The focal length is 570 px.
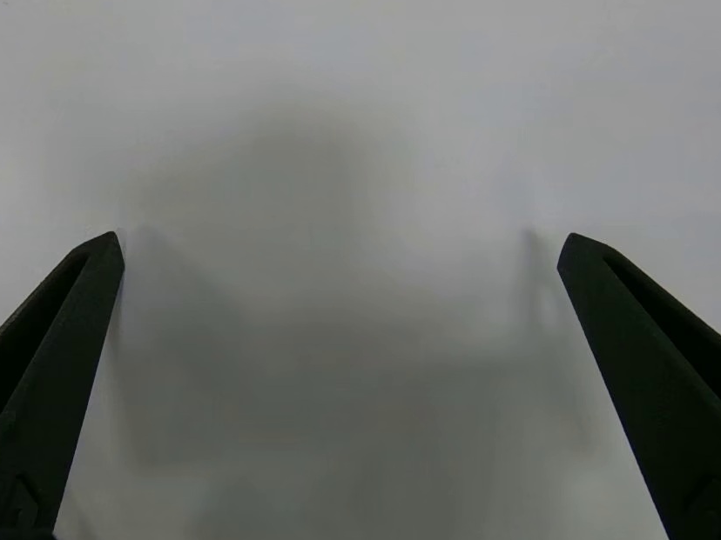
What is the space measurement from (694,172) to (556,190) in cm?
4.3

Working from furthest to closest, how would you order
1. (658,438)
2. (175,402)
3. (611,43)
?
1. (611,43)
2. (175,402)
3. (658,438)

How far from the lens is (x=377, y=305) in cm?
13.8

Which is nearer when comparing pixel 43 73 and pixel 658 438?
pixel 658 438

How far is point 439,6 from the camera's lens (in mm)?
163

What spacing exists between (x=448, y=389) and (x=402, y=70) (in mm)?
85

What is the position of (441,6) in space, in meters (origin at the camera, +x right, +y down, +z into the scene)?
(0.022, -0.074, 0.163)

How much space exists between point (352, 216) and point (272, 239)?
0.069 feet

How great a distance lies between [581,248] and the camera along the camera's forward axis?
0.12m

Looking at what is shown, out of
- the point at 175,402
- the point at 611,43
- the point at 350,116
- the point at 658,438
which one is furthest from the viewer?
the point at 611,43

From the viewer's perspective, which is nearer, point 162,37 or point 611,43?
point 162,37

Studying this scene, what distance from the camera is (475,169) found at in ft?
0.50

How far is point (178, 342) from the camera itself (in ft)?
0.41

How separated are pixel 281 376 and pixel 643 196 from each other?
110 mm

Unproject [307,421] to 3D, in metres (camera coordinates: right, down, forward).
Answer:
(-0.012, 0.034, 0.128)

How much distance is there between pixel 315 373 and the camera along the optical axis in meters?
0.13

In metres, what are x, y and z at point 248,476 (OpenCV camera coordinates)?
(-0.025, 0.045, 0.122)

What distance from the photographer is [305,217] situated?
0.14 metres

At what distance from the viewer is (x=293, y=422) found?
12.7 centimetres

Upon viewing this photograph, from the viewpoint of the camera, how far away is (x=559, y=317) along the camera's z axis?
0.15m

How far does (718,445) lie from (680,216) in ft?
0.32

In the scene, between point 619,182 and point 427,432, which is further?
point 619,182

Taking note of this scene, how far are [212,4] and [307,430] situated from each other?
4.36 inches
